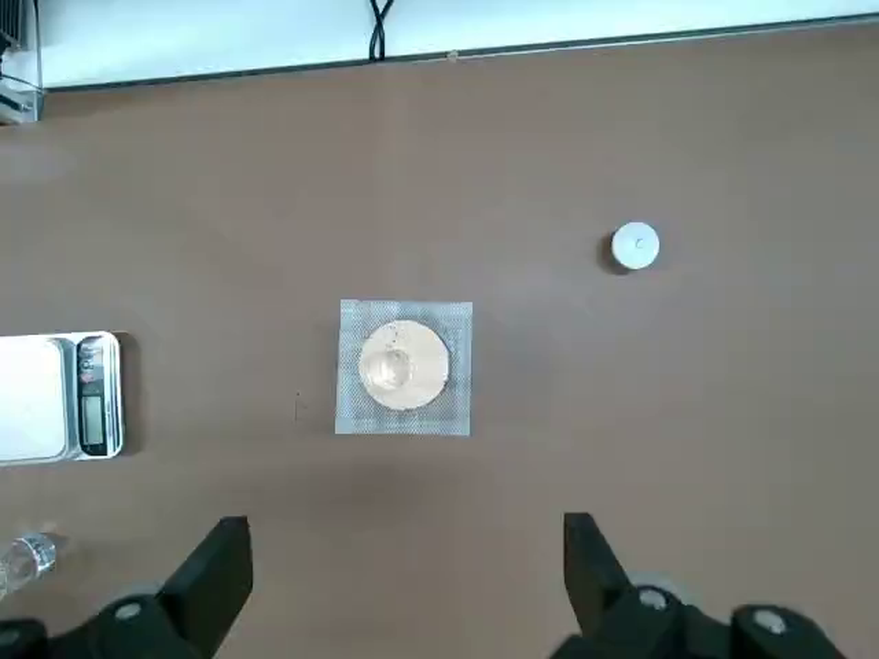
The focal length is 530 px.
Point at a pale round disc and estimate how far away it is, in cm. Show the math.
Location: (404, 357)
Edge pixels: (359, 365), (448, 365)
Size in the image = 448 - 359 = 89 px
True size ≈ 8.3 cm
Distance = focal length · true size / size in the image = 530 · 8.3 / 89 = 49.4 cm
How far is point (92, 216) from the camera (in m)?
0.64
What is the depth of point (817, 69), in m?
0.61
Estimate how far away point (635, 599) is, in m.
0.10
